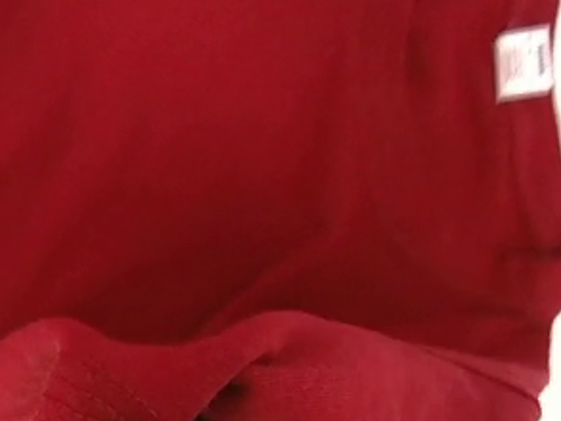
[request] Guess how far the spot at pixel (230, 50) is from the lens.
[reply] Roughly 32.5 centimeters from the viewpoint.
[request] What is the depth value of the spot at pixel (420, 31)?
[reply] It's roughly 34.3 centimeters from the lens.
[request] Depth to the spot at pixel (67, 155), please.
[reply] Estimated at 31.1 centimeters.
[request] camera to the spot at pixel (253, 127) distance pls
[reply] The spot at pixel (253, 127) sits about 32.9 centimeters away.
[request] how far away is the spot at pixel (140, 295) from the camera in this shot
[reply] Roughly 32.2 centimeters.
